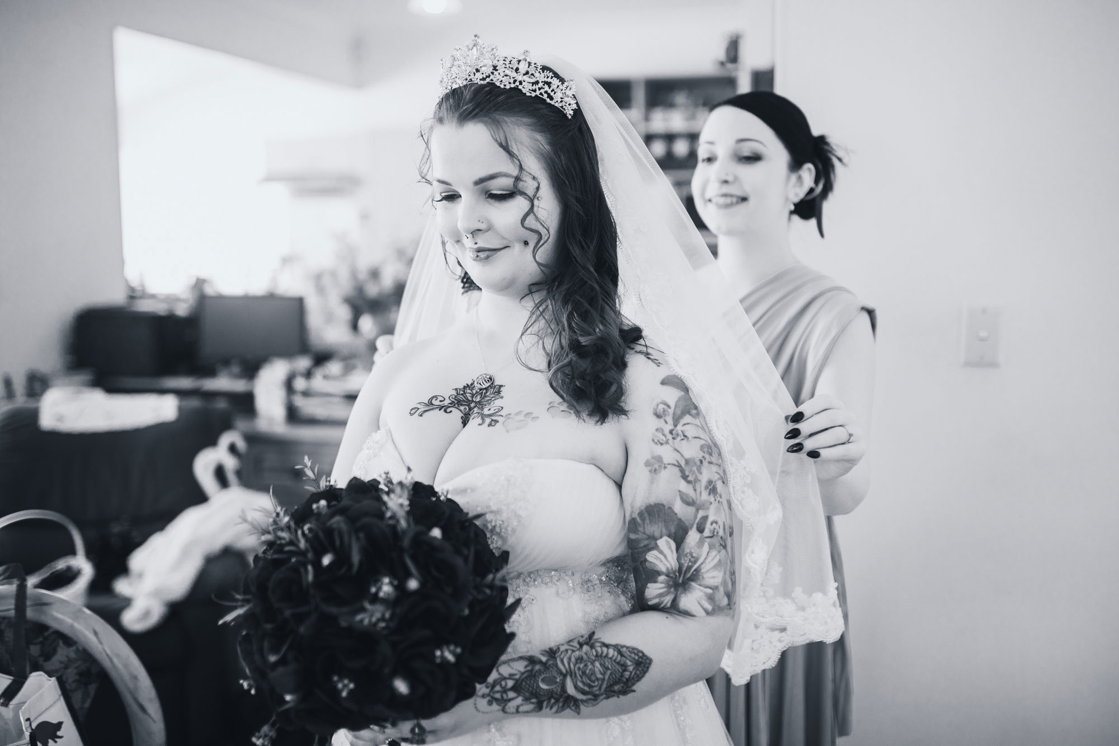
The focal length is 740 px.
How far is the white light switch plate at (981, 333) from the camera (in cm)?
162.8
